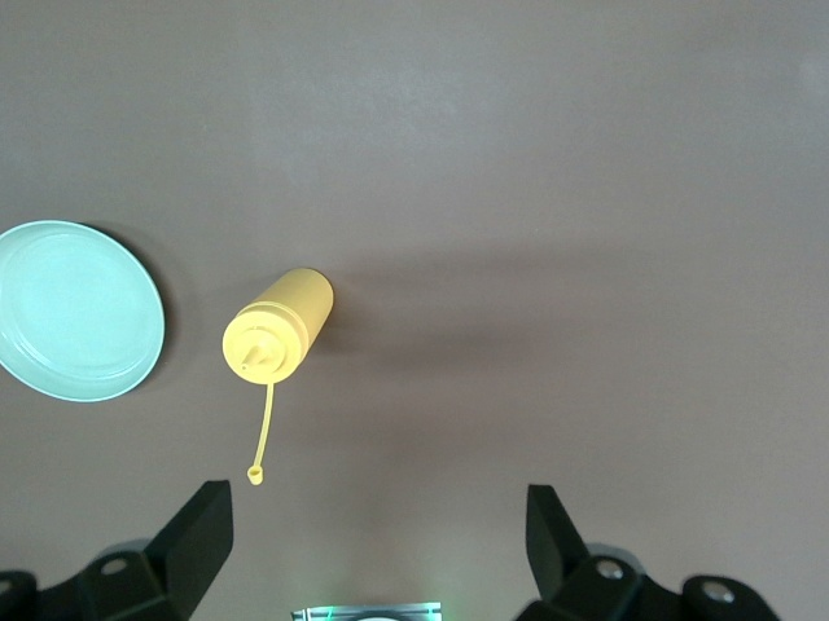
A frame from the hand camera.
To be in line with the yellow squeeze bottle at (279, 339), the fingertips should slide 93 millimetres to the left.
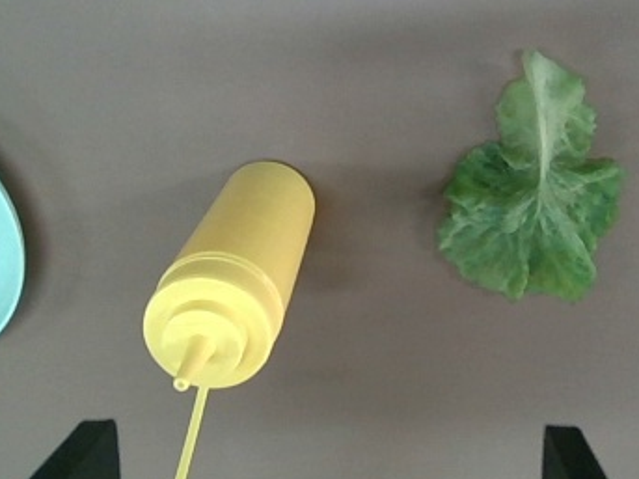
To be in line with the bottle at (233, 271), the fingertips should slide 60 millimetres to the left.
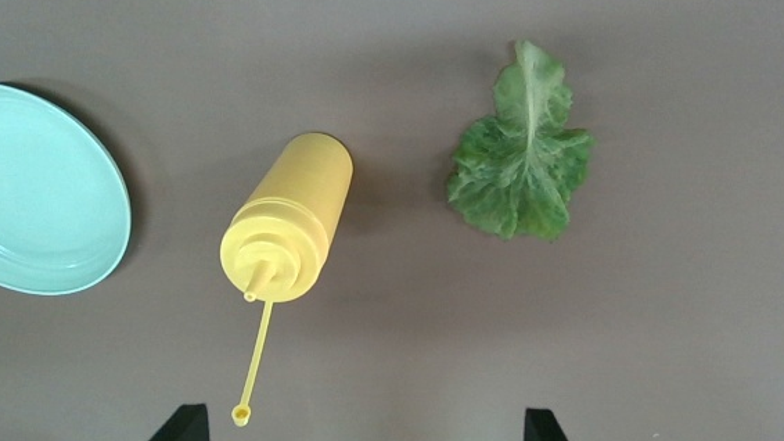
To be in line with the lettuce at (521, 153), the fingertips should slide 108 millimetres to the right.
